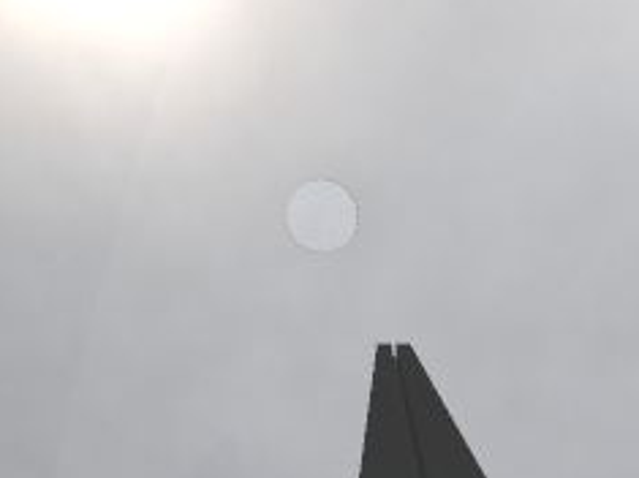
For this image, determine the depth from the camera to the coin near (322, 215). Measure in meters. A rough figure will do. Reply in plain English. The z-distance from the camera to the coin near (322, 215) is 0.24 m.
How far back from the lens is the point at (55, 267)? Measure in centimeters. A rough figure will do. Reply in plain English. The point at (55, 267) lies at roughly 26 cm from the camera.
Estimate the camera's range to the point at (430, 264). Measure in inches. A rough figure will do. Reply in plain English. The z-distance from the camera to the point at (430, 264) is 9 in.
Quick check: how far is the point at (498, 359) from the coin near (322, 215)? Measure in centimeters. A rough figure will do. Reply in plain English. The distance of the point at (498, 359) from the coin near (322, 215) is about 8 cm.
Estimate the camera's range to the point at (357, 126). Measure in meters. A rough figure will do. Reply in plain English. From the viewpoint of this photo, the point at (357, 126) is 0.23 m away.
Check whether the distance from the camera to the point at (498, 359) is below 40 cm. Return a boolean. True
